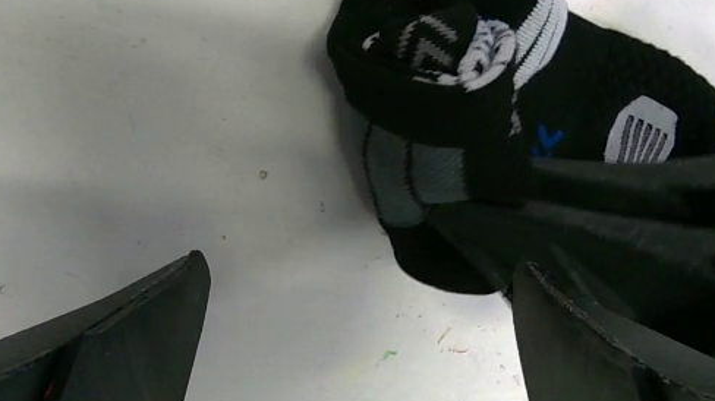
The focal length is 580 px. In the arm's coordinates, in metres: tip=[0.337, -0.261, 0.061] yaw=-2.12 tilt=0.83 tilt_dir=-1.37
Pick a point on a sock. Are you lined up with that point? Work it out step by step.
Sock: pixel (469, 72)
Going straight down, the gripper lands at: (269, 216)
Offset right in the picture ≈ 0.032 m
Offset up in the picture ≈ 0.050 m
Picture right, in the arm's axes = (cos(yaw), sin(yaw)) = (cos(-2.12), sin(-2.12)) = (-0.522, -0.853)
Picture up, in the arm's axes = (-sin(yaw), cos(yaw)) = (0.853, -0.522)
Move = offset right · picture right + offset up · picture up = 0.032 · (-0.522, -0.853) + 0.050 · (0.853, -0.522) = (0.026, -0.053) m
Target = tip + move = (0.337, -0.261) + (0.026, -0.053) = (0.363, -0.314) m
Length of the move = √(0.026² + (-0.053)²) = 0.059 m
Lined up (within 0.02 m)? 0.059 ≥ 0.02, so no
